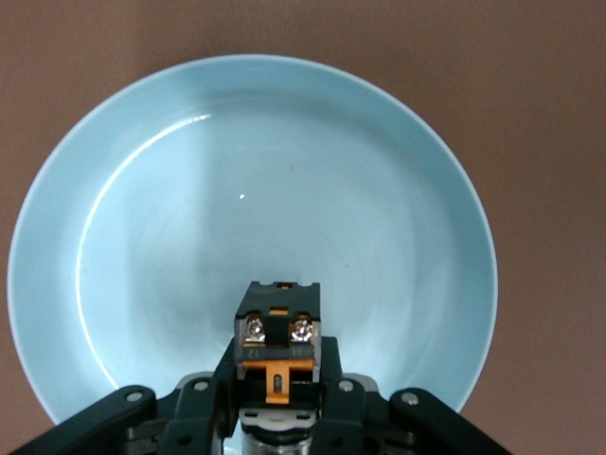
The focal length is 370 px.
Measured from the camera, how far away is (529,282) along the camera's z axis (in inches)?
6.47

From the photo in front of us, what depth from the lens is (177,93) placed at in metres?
0.132

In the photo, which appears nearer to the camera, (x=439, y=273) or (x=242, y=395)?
(x=242, y=395)

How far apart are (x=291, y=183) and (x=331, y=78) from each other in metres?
0.042

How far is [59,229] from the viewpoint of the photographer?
0.138 m

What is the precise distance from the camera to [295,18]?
0.464 ft

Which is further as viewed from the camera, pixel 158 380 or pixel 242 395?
pixel 158 380

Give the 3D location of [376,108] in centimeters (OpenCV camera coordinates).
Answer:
(2.6, -4.5, 13.5)

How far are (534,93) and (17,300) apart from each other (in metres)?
0.219

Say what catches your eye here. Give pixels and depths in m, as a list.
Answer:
- orange switch (278, 332): 0.119 m

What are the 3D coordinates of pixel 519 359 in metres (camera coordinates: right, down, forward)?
(0.100, 0.060, 0.170)

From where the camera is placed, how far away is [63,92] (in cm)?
14.1

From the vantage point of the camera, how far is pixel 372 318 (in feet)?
0.518

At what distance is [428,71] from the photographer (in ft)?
0.483

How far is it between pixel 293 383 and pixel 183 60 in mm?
126

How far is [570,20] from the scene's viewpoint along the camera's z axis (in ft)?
0.481

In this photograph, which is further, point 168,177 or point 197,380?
point 168,177
